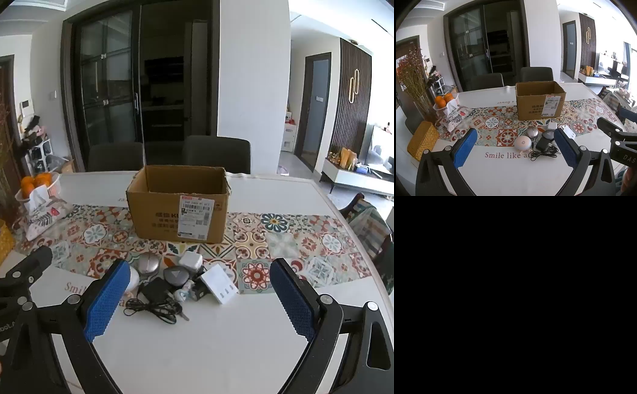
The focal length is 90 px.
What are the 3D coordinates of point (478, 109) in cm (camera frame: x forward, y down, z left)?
(61.9, 4.6, 26.0)

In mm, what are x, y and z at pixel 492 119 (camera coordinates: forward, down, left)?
(525, 97, 132)

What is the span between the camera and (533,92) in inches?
22.04

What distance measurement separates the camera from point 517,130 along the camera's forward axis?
17.41 inches

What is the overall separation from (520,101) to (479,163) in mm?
333

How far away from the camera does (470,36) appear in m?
1.286

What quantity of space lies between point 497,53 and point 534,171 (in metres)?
2.818

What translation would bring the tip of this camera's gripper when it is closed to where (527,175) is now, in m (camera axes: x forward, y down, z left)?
(0.129, 0.231, -0.045)

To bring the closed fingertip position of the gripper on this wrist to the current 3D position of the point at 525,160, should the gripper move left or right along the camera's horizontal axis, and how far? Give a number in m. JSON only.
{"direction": "right", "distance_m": 0.039}

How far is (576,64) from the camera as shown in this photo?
2.423m

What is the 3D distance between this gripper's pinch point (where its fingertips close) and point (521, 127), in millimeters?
339

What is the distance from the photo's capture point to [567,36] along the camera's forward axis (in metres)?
2.629

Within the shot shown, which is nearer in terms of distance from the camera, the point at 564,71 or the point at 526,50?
the point at 526,50

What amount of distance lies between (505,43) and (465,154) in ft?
8.869

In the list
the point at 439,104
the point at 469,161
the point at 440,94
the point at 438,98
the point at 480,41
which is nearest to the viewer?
the point at 469,161

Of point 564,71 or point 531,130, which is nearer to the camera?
point 531,130

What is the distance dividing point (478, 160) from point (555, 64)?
1801 mm

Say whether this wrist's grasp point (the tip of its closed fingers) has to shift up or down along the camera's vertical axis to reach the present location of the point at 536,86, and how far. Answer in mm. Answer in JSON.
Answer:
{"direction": "up", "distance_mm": 131}

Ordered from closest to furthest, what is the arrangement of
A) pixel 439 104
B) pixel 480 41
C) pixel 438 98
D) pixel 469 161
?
pixel 469 161, pixel 439 104, pixel 438 98, pixel 480 41

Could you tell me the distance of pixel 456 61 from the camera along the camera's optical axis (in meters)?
1.525

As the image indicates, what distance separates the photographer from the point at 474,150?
0.360 meters

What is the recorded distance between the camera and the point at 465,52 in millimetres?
1462

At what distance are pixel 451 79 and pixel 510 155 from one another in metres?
2.038

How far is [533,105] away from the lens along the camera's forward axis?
0.433 m

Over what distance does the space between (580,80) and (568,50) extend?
1.600 meters

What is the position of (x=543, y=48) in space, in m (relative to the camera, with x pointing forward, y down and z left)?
(1.363, -0.950, -0.486)

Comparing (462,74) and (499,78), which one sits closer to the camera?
(499,78)
